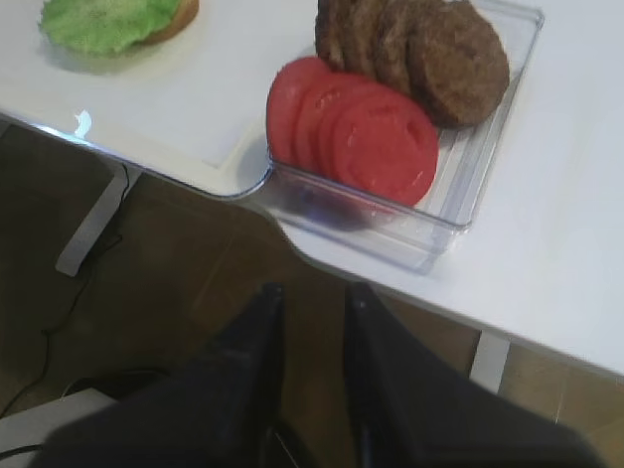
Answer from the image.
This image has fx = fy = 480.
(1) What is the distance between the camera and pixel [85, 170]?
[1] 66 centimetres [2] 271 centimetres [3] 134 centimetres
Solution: 3
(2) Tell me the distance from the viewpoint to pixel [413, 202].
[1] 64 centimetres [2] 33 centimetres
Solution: 2
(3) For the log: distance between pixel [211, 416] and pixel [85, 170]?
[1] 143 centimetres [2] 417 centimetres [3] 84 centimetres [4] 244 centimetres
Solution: 1
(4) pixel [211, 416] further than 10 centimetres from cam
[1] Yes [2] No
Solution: 2
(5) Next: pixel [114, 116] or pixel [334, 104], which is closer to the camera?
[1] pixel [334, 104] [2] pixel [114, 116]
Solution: 1
